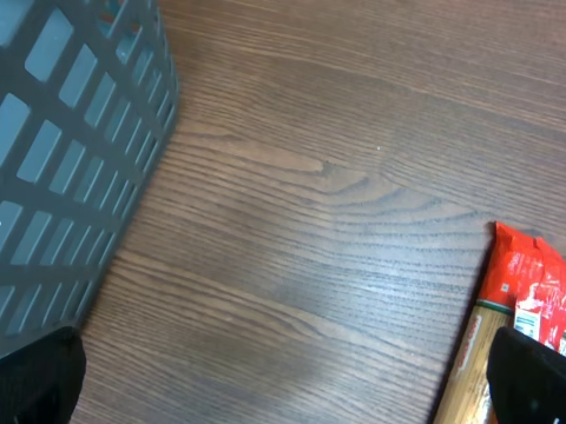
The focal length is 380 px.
The long orange-red package at 537,290 sits 25.2 centimetres from the gripper's fingertips.
